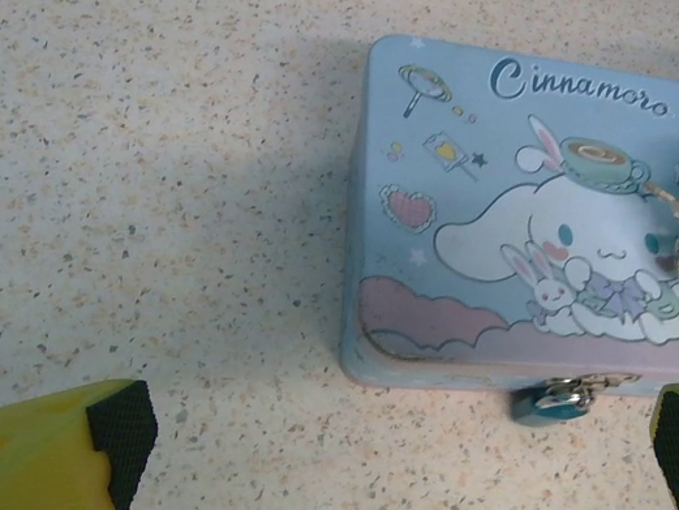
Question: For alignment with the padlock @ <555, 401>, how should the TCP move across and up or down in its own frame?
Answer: Shift 0.058 m to the right and 0.072 m down.

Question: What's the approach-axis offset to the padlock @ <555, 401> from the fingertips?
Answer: 0.071 m ahead.

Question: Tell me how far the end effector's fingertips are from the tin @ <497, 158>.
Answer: 0.114 m from the fingertips.

